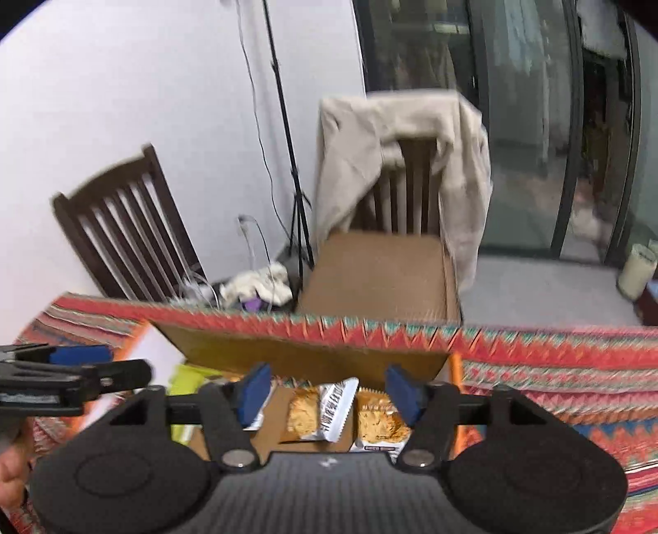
(1) what is distance of point (479,517) to the camera
Use cm. Leave out the unit.
Solution: 3.6
(2) Camera distance of point (344,95), in cm? Leave out the unit.
Solution: 126.0
(3) Tell me the distance from the camera to point (324,399). Use cm. Leave out the unit.
Solution: 25.4
(4) Would point (311,164) be more than 80 cm from the camera in this shot?
Solution: Yep
